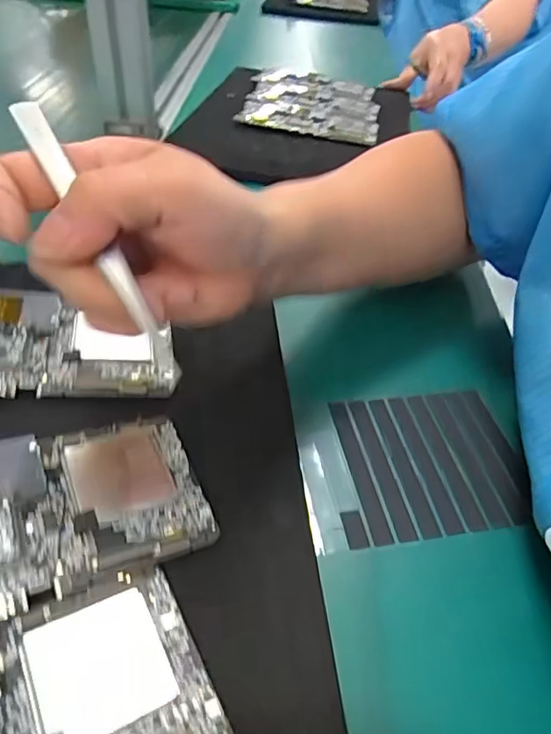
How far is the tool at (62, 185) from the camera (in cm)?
20.9
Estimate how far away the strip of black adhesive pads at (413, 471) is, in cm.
29.2
